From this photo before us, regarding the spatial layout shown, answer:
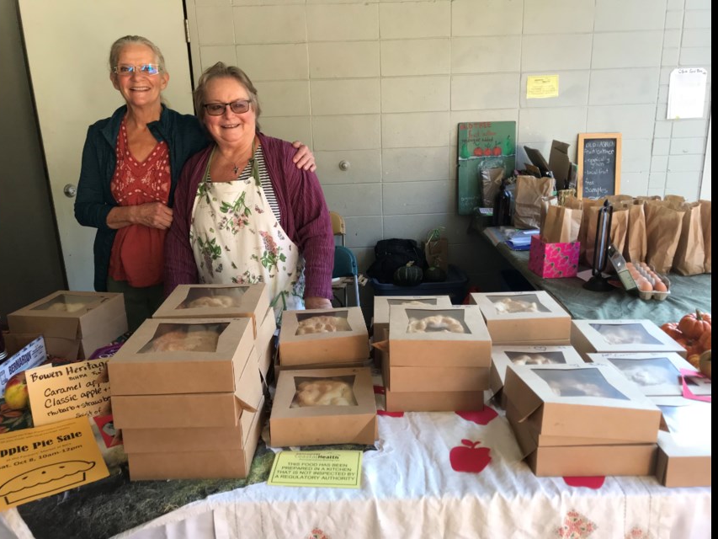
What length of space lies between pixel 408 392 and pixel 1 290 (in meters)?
3.15

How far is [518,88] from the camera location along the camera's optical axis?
3.28 metres

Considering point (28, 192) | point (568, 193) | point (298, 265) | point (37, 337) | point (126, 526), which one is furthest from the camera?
point (28, 192)

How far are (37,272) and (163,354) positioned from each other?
2835 millimetres

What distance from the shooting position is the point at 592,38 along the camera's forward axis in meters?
3.22

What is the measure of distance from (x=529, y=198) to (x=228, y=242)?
6.05 feet

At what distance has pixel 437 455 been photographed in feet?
3.80

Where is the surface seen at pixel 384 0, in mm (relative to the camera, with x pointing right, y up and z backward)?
(145, 1550, -3103)

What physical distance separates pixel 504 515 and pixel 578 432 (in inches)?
8.6

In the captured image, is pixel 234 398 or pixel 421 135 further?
pixel 421 135

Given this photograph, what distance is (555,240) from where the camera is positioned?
2.32 metres

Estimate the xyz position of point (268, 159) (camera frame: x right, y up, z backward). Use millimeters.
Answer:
(-312, 381, -1861)

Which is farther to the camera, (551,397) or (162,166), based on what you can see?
(162,166)

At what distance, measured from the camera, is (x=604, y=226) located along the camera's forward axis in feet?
7.07

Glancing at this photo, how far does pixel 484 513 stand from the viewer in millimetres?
1052

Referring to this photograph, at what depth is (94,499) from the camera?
1079 millimetres

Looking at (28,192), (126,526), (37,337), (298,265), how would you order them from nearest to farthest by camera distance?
(126,526) → (37,337) → (298,265) → (28,192)

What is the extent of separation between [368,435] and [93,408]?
2.25ft

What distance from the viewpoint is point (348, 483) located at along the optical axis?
42.9 inches

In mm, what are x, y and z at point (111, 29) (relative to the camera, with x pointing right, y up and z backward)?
(-1391, 1350, -3007)

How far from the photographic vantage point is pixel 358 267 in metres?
3.58

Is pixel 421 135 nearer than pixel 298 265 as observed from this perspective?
No

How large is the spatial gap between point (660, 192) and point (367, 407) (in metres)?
3.10
